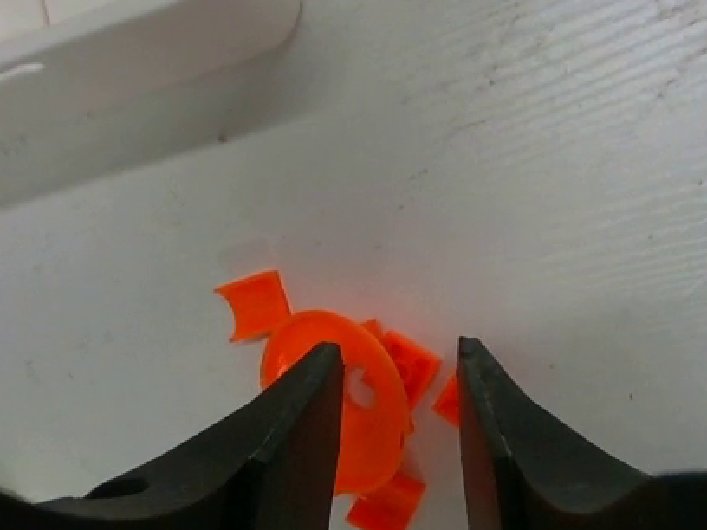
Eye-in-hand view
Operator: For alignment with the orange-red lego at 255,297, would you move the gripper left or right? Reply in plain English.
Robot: Looks like left.
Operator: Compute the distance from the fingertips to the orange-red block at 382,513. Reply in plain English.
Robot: Close to 61 mm.
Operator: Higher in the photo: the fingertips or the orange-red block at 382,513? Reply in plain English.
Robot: In the photo, the fingertips appear higher than the orange-red block at 382,513.
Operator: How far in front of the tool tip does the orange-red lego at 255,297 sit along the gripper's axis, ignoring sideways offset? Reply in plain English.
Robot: Roughly 36 mm.
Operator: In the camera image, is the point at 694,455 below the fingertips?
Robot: Yes.
